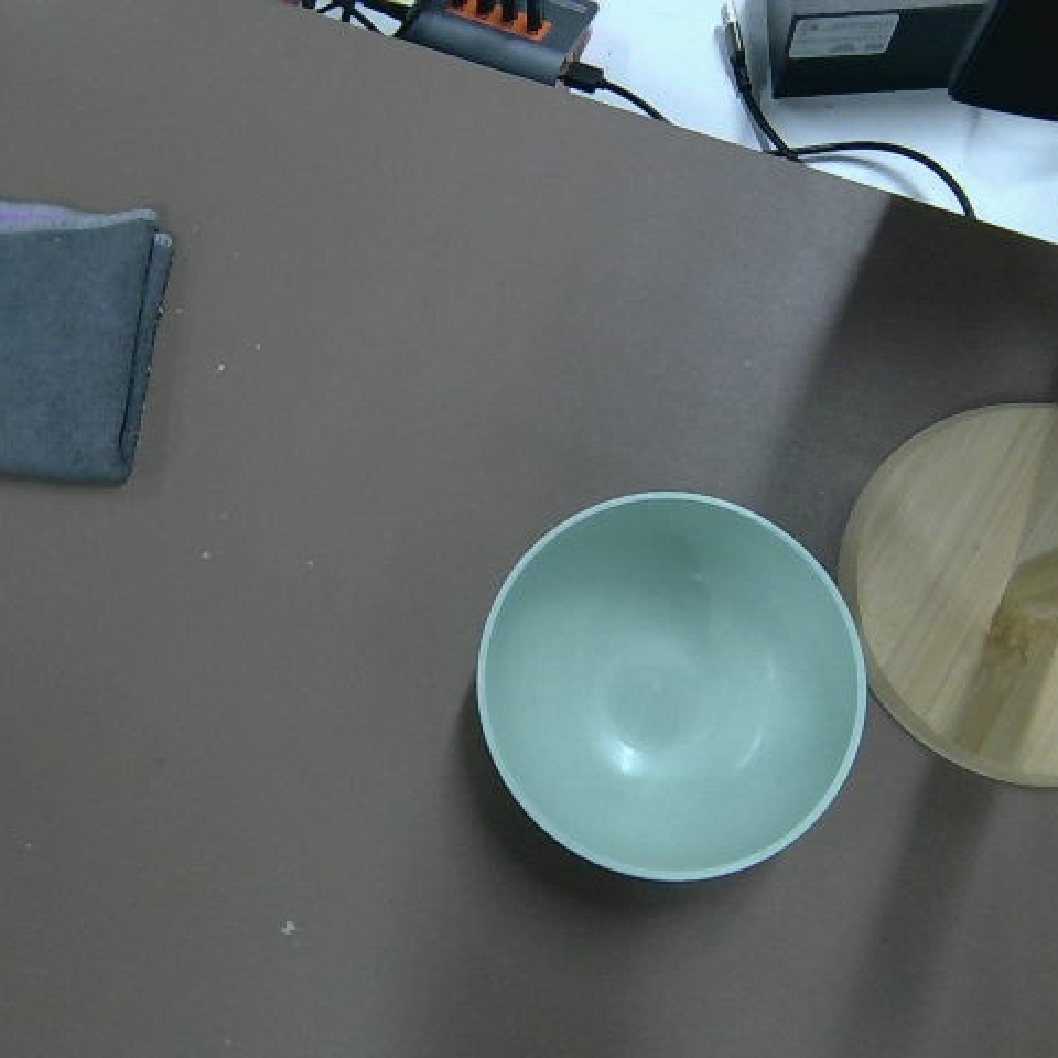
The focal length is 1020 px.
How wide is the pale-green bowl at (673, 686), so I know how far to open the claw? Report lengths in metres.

0.134 m.

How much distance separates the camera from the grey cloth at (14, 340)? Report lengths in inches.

18.0 in.

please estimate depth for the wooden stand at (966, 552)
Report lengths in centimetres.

39.9 cm.

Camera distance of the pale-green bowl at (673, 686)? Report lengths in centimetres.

40.3 cm.

